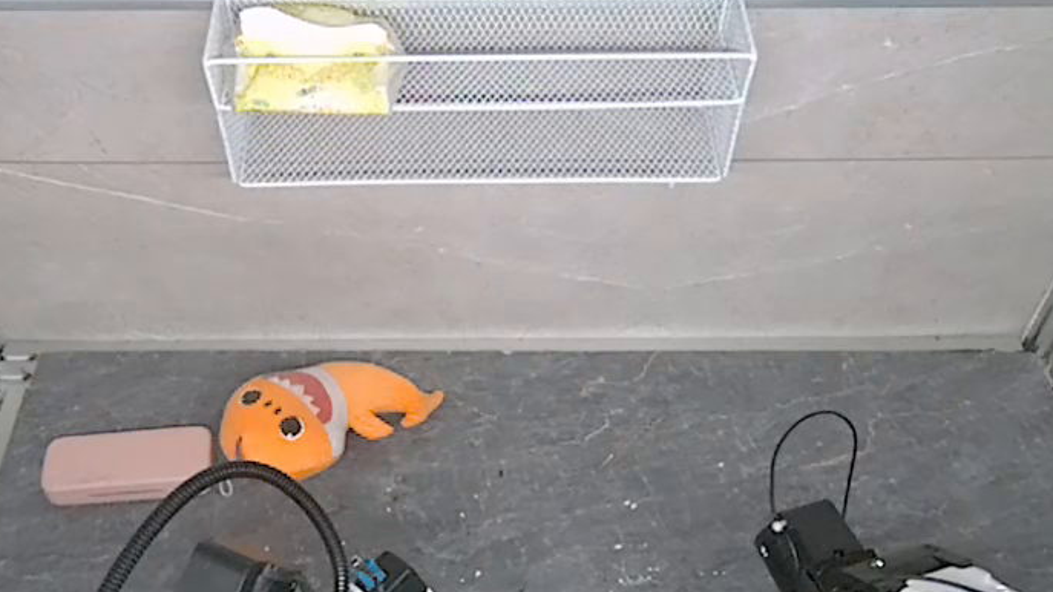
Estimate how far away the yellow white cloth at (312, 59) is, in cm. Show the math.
Real size ≈ 12.6 cm
Edges: (232, 59), (391, 59)
Size in pixels = 391 - 232 = 159 px
Focal length ≈ 1120 px
Distance from the camera = focal length × real size / size in pixels = 1120 × 12.6 / 159 = 88.8 cm
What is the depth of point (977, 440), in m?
1.155
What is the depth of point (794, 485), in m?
1.114
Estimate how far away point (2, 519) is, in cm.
109.7
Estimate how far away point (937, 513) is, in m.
1.094
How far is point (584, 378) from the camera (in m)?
1.204
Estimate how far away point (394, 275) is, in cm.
119.4
